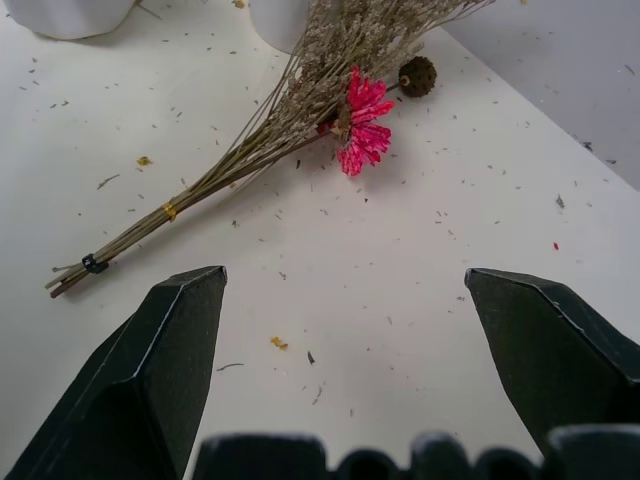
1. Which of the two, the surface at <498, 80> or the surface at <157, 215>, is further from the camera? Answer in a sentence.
The surface at <498, 80> lies farther out.
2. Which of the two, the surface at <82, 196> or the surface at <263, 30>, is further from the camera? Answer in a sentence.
The surface at <263, 30> lies farther out.
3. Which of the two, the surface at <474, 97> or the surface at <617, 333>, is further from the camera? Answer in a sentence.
The surface at <474, 97> lies farther out.
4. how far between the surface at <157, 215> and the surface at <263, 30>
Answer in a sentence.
I'd say 15.8 centimetres.
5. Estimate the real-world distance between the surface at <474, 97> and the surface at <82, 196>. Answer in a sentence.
I get 28.7 centimetres.
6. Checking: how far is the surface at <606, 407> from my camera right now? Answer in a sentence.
The depth is 6.0 centimetres.
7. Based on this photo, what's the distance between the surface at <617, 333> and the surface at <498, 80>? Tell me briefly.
Approximately 31.8 centimetres.
